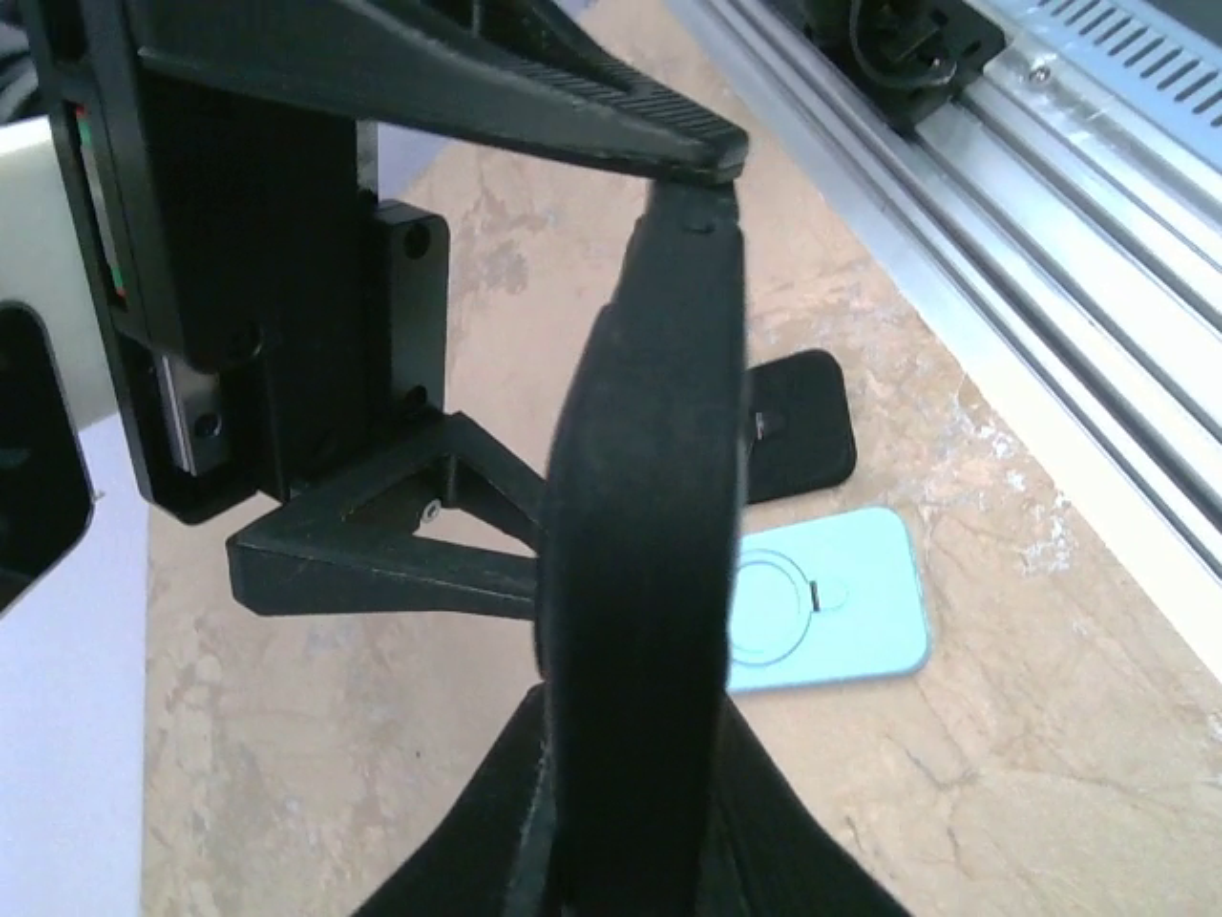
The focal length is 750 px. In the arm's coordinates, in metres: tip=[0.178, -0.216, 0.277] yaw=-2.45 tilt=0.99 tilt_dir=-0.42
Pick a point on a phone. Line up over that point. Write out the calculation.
Phone: at (829, 602)
Spot straight below the gripper: (998, 759)
Gap right in the image: about -0.056 m
Gap up in the image: about 0.069 m
Image right, in the arm's axes = (cos(yaw), sin(yaw)) = (cos(-2.45), sin(-2.45)) = (-0.770, -0.638)
Image up, in the arm's axes = (-sin(yaw), cos(yaw)) = (0.638, -0.770)
Move = gap right * image right + gap up * image up = -0.056 * (-0.770, -0.638) + 0.069 * (0.638, -0.770) = (0.087, -0.017) m
Goal = tip + move = (0.178, -0.216) + (0.087, -0.017) = (0.265, -0.233) m
Length of the move = sqrt(0.087^2 + (-0.017)^2) = 0.089 m
Lined up before the move (within 0.02 m)? 0.089 >= 0.02, so no
